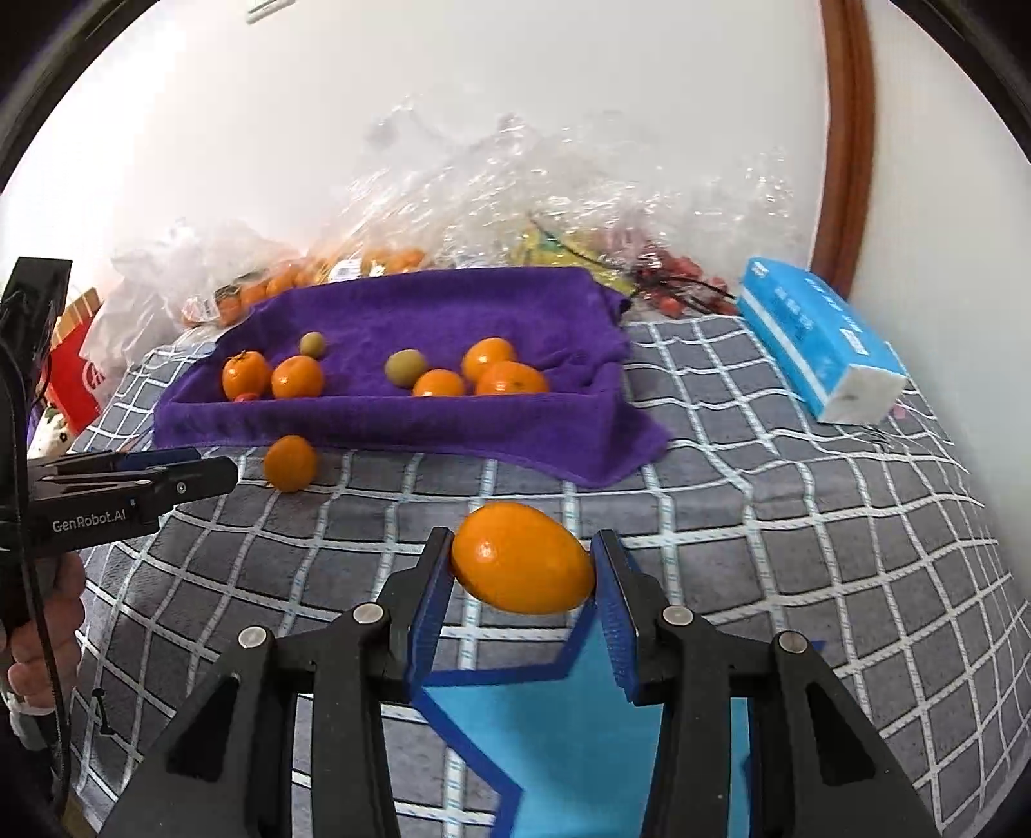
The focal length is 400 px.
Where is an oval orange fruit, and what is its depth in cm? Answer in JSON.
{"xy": [521, 558], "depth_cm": 10.0}
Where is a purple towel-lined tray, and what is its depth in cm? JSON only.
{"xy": [418, 419], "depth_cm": 20.4}
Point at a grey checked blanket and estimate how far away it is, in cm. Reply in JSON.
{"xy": [774, 516], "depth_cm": 16.0}
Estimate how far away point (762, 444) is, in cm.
21.0
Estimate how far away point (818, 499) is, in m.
0.161
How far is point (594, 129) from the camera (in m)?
0.256
